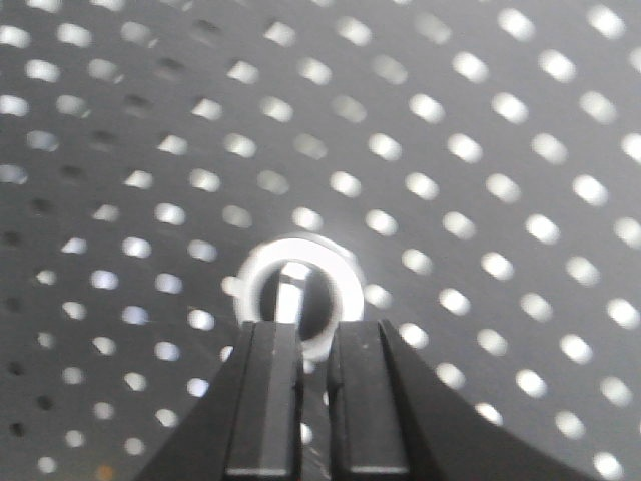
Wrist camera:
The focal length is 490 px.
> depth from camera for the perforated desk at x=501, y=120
Around 5.8 inches.
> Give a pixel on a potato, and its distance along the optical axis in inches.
This photo doesn't show any potato.
